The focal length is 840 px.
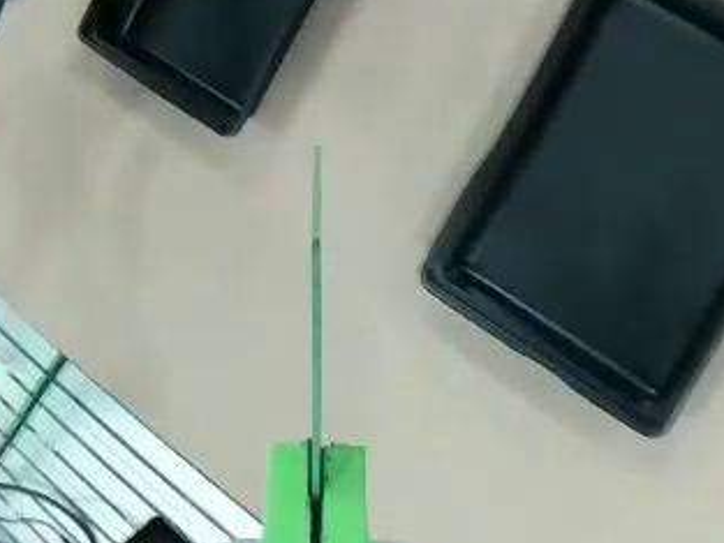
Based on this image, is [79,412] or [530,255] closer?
[530,255]

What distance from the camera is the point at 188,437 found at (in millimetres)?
492

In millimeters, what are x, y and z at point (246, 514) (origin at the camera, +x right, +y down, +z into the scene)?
(-90, 193, 634)

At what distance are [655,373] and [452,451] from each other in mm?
115

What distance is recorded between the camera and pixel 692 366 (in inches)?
14.08

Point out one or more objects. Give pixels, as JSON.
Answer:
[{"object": "BCB", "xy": [315, 299]}]

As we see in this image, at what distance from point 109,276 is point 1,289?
10.2 cm

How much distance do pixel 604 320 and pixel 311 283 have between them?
161mm

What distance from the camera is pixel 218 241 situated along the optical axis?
0.48 m

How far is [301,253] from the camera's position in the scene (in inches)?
18.08

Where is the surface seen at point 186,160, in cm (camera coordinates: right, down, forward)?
(-10.5, -6.7, 48.5)

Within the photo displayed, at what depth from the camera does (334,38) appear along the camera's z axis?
0.45m

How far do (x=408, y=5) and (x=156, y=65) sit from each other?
0.15 metres

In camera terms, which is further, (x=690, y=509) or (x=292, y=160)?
(x=292, y=160)

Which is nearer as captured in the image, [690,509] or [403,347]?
[690,509]

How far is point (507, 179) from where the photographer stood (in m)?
0.41

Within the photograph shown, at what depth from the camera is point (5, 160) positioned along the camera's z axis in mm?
541

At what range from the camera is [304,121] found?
0.46 m
